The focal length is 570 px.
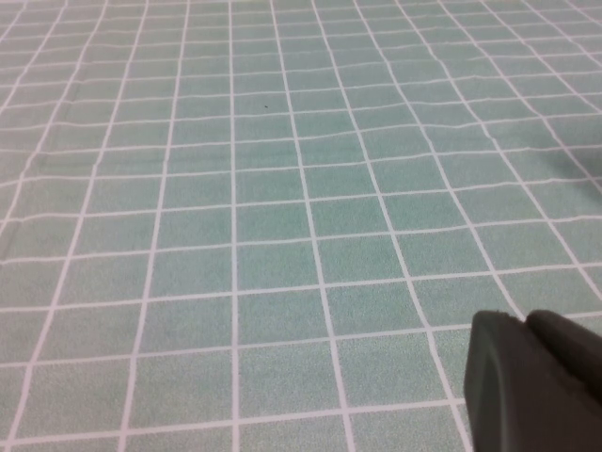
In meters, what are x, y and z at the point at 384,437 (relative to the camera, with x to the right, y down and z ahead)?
(0.039, 0.092, 0.257)

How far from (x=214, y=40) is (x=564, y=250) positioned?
42.2 cm

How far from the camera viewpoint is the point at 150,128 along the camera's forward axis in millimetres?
467

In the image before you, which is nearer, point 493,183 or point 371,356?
point 371,356

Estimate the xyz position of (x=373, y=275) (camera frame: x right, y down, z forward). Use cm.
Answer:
(4.4, 2.5, 33.2)

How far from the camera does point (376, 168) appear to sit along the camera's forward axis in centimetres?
41.5

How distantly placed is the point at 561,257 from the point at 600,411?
28.5 cm

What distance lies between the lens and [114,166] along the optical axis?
424mm

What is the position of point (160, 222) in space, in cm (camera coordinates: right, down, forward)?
(-9.0, -0.7, 37.1)

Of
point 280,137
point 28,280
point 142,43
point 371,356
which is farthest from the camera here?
point 142,43

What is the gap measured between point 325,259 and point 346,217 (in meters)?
0.042

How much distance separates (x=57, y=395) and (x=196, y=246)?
0.117 meters

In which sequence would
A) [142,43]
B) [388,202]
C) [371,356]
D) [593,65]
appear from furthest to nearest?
[142,43] > [593,65] > [388,202] > [371,356]

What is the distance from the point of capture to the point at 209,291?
1.063ft

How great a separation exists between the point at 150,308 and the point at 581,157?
1.051 ft

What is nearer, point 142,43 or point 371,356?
point 371,356

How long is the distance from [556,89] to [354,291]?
11.95 inches

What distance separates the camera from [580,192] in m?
0.385

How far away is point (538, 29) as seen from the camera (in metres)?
0.597

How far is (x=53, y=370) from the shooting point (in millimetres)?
286

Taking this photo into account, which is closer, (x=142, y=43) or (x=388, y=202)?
(x=388, y=202)

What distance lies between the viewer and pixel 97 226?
0.370 m

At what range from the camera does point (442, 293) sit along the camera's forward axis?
0.320 m
